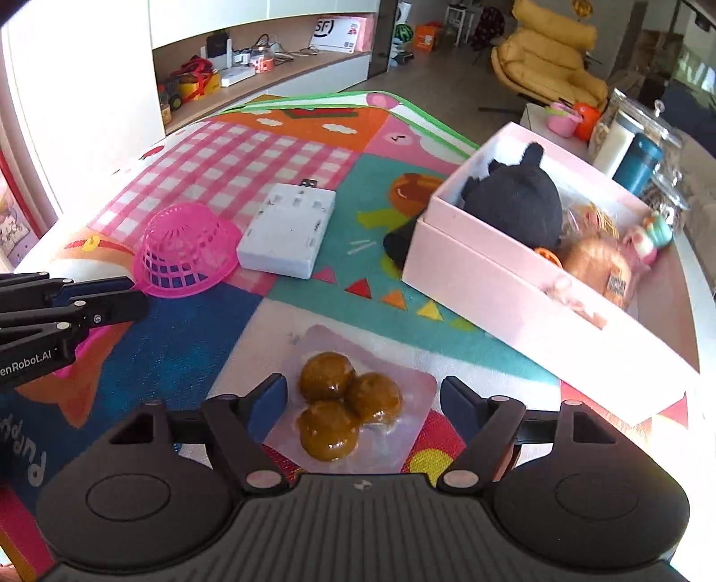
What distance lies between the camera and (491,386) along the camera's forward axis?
0.177 m

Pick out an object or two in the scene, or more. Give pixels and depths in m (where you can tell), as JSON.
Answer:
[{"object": "teal cup", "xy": [640, 166]}, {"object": "strainer", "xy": [188, 251], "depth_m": 0.207}, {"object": "black plush toy", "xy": [519, 197], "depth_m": 0.184}, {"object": "white multi-port hub", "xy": [289, 233], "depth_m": 0.205}, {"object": "pink open box", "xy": [528, 287], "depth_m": 0.157}]

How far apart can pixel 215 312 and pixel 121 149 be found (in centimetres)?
95.8

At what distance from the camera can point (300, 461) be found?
0.447 ft

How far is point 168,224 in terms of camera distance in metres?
0.211

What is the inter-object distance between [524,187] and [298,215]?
0.149 m

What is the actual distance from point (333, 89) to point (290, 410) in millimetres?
2040

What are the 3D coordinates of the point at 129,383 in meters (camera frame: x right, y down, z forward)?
(-0.130, 0.046, 0.150)

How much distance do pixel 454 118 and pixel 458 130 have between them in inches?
7.22

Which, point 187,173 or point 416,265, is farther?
point 187,173

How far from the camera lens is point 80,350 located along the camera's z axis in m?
0.154

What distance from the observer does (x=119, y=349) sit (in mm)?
161

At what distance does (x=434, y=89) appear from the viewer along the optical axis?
81.37 inches

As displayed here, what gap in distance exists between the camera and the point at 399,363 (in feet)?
0.592

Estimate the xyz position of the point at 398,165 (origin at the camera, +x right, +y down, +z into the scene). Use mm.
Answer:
(35, -131, 303)

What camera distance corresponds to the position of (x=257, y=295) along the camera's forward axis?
196 mm

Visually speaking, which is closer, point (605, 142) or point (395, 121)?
point (395, 121)

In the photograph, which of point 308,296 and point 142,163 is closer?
point 308,296
